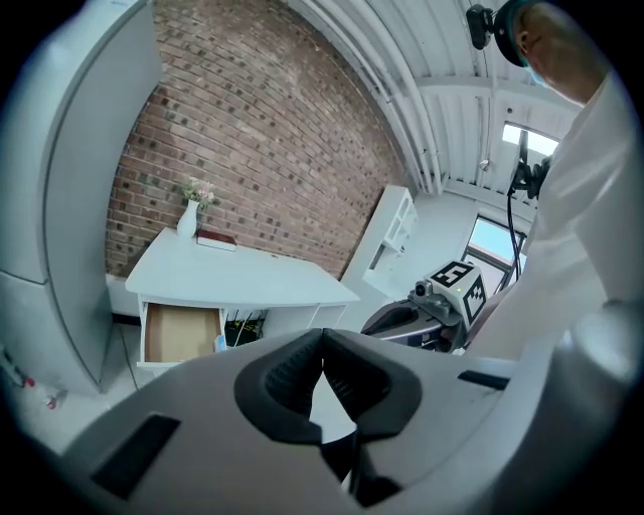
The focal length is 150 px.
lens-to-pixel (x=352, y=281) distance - 6.6 feet
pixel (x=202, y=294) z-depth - 1.5 feet
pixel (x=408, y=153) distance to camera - 6.7 feet
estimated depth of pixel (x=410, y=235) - 8.6 feet
